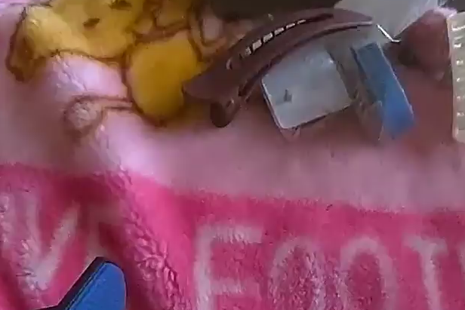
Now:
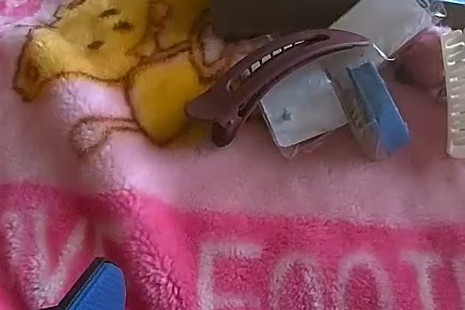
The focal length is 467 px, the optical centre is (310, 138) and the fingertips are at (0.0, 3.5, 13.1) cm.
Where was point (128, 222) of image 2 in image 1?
[123, 205]
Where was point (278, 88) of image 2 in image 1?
[280, 68]
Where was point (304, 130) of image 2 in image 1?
[306, 111]
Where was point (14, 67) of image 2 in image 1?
[8, 46]
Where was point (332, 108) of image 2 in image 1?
[335, 89]
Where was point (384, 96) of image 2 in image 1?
[389, 77]
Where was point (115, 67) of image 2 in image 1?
[112, 45]
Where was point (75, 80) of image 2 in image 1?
[70, 58]
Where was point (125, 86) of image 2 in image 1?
[122, 65]
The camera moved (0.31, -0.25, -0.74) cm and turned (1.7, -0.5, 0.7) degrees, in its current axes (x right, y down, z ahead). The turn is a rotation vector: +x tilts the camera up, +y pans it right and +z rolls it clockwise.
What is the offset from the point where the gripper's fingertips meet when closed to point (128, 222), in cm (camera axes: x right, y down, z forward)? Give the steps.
In image 1: (123, 205)
Lens distortion: too large to triangulate
Depth ≈ 19.7 cm
Right of the camera ≈ -8.2 cm
Down from the camera ≈ 3.8 cm
Offset = (right, down, depth) − fingertips = (-8.2, 3.8, 19.7) − (0.0, 3.5, 13.1) = (-8.2, 0.3, 6.6) cm
Would the fingertips close on that exact spot? no
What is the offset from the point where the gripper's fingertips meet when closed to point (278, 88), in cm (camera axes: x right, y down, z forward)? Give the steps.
In image 1: (280, 68)
Lens distortion: small
Corrected for the turn = (280, 68) rotated by (-1.7, 0.5, -0.7) degrees = (283, 82)
Parallax in y = 82 − 88 = -6 px, too small to triangulate
Depth ≈ 25.4 cm
Right of the camera = (x − centre x) × depth ÷ focal length = (278 − 310) × 25.4 ÷ 467 = -1.7 cm
Down from the camera = (y − centre y) × depth ÷ focal length = (88 − 138) × 25.4 ÷ 467 = -2.7 cm
Offset = (right, down, depth) − fingertips = (-1.7, -2.7, 25.4) − (0.0, 3.5, 13.1) = (-1.7, -6.2, 12.3) cm
Would the fingertips close on that exact spot? no
